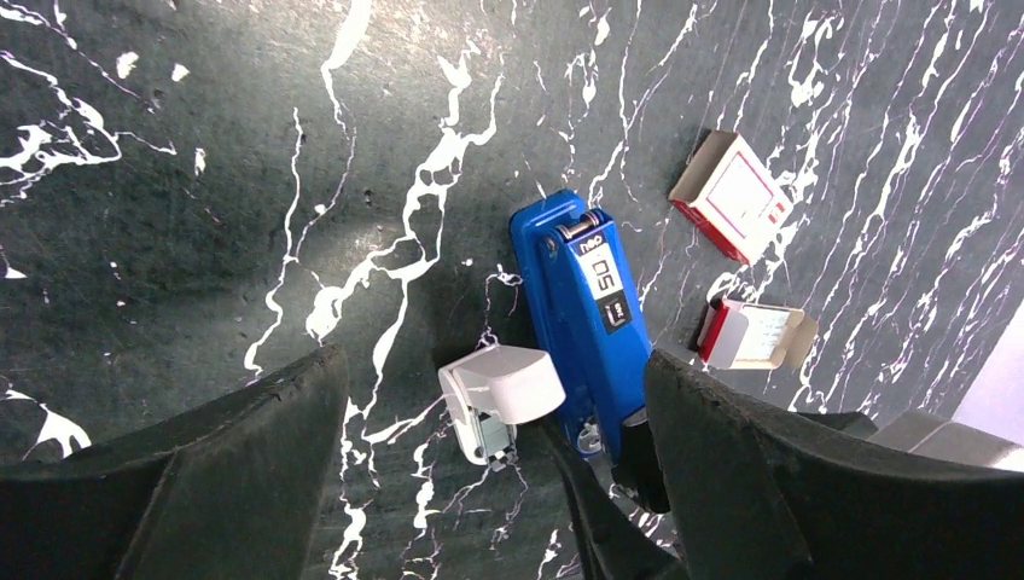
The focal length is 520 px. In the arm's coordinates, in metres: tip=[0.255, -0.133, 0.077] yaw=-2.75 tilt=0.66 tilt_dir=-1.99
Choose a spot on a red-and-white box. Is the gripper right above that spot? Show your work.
Red-and-white box: pixel (727, 193)
Going straight down, the gripper lands at: (414, 278)
Offset right in the picture ≈ 0.149 m
Offset up in the picture ≈ 0.017 m
Picture right, in the arm's axes = (cos(yaw), sin(yaw)) = (cos(-2.75), sin(-2.75)) = (-0.924, -0.382)
Picture up, in the arm's axes = (-sin(yaw), cos(yaw)) = (0.382, -0.924)
Move = offset right · picture right + offset up · picture up = 0.149 · (-0.924, -0.382) + 0.017 · (0.382, -0.924) = (-0.131, -0.073) m
Target = tip + move = (0.255, -0.133) + (-0.131, -0.073) = (0.124, -0.206) m
Length of the move = √((-0.131)² + (-0.073)²) = 0.150 m
Lined up (within 0.02 m)? 0.150 ≥ 0.02, so no
